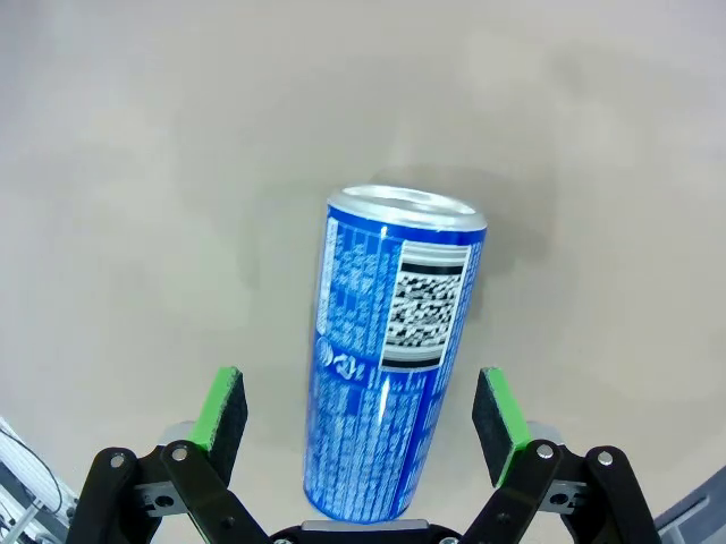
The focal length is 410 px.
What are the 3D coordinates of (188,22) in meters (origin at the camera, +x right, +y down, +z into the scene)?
(-0.076, -0.112, 0.142)

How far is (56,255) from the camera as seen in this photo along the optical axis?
18.7 centimetres

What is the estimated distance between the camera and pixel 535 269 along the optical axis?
0.165 metres

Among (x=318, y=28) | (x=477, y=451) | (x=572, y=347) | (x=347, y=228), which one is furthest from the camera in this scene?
(x=477, y=451)

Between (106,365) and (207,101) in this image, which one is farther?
(106,365)

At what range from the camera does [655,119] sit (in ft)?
0.445

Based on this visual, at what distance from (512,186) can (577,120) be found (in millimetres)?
40

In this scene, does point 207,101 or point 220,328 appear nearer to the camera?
point 207,101

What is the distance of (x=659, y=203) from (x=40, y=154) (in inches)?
12.26

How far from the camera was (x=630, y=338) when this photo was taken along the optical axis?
6.75 inches

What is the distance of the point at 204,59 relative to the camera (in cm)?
14.8

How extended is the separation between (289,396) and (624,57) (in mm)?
222

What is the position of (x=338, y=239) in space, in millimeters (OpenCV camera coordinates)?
(-8, -12, 120)

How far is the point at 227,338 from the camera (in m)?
0.191

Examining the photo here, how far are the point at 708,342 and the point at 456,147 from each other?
6.92 inches

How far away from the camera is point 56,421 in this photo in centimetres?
23.9

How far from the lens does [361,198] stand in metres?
0.119

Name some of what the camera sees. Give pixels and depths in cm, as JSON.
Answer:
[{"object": "slim blue metal can", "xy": [391, 375], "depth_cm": 12.6}]
